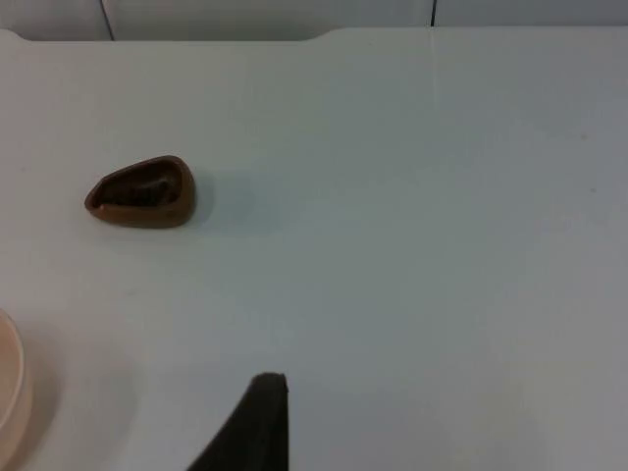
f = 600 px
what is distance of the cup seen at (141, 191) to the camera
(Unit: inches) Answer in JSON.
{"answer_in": 21.6}
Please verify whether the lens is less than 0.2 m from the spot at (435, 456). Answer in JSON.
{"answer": false}
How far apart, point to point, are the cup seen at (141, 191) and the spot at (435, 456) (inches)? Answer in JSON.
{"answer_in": 13.4}
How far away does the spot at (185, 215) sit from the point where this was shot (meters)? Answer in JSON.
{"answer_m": 0.522}
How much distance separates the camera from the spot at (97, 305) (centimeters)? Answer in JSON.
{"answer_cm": 47.7}
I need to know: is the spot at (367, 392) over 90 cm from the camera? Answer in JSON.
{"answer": false}
